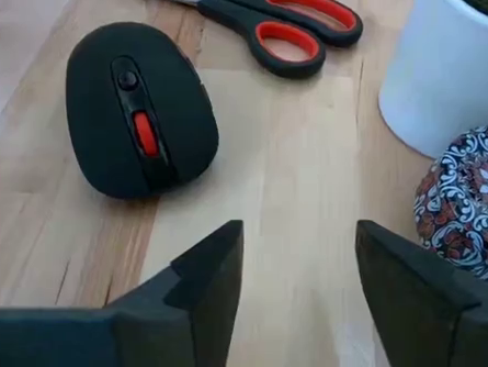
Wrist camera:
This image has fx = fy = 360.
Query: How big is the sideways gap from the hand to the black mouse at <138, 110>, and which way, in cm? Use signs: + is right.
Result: -6.3
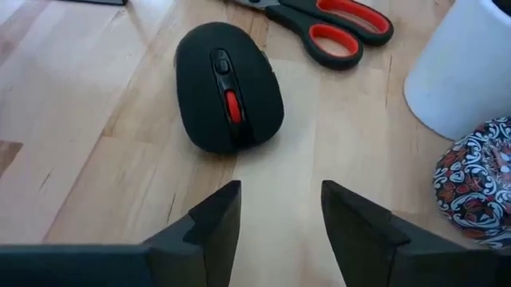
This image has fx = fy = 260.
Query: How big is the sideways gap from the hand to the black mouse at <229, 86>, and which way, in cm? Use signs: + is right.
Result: -2.6
